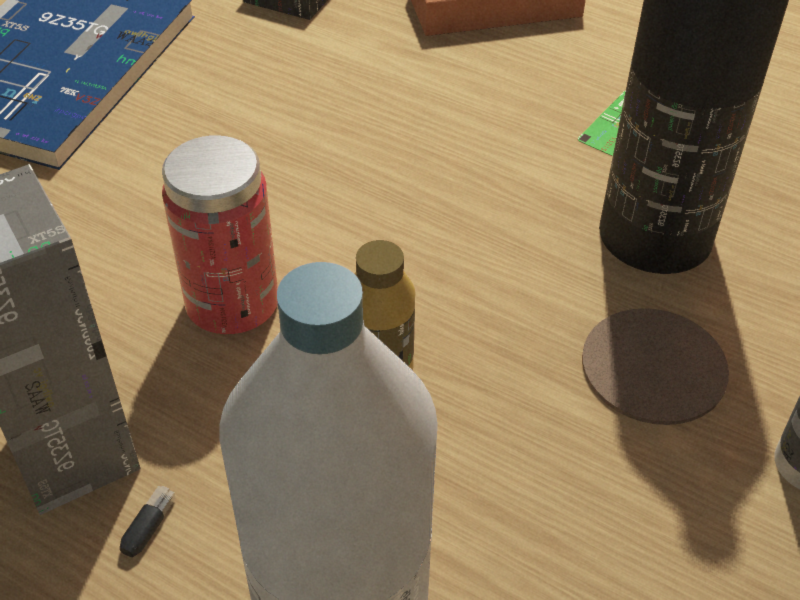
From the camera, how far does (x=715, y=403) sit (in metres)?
0.736

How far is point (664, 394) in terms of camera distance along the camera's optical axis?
2.430ft

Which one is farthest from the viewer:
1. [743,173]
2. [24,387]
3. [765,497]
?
[743,173]

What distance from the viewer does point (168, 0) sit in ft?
3.373

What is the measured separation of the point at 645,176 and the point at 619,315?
0.332ft

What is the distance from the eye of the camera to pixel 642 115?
736 mm

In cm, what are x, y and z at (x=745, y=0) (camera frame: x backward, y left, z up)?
(-64.9, -20.5, 17.7)

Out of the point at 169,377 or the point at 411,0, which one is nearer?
the point at 169,377

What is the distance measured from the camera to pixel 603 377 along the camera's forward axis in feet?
2.460

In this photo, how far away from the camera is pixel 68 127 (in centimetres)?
90.2

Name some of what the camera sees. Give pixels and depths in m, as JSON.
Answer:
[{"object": "coaster", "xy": [655, 366], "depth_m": 0.757}, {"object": "plug", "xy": [146, 522], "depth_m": 0.663}]

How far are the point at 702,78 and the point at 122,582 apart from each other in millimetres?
471

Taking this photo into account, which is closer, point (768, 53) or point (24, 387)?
point (24, 387)

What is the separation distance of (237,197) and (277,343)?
0.982 feet

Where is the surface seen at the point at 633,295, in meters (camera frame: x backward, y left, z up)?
(-0.807, -0.172, 0.003)

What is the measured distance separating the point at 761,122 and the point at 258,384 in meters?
0.670

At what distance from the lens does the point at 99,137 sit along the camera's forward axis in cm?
92.4

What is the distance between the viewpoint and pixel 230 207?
689 mm
